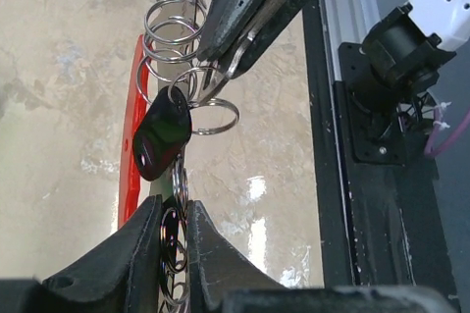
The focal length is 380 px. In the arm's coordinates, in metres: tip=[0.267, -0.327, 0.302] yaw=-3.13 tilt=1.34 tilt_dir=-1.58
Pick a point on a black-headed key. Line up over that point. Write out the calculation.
Black-headed key: pixel (164, 131)
Where the gripper would land: (174, 205)
Gap right in the picture ≈ -0.005 m
Gap up in the picture ≈ 0.022 m
Picture right, in the arm's axes = (cos(yaw), sin(yaw)) = (cos(-3.13), sin(-3.13)) = (-1.000, -0.012)
Picture up, in the arm's axes = (-sin(yaw), cos(yaw)) = (0.012, -1.000)
Move = gap right × picture right + gap up × picture up = -0.005 × (-1.000, -0.012) + 0.022 × (0.012, -1.000) = (0.005, -0.022) m
New position = tip + move = (0.267, -0.327) + (0.005, -0.022) = (0.272, -0.349) m
Length of the move = √(0.005² + (-0.022)²) = 0.023 m
Lined up before moving (within 0.02 m)? 0.023 ≥ 0.02, so no
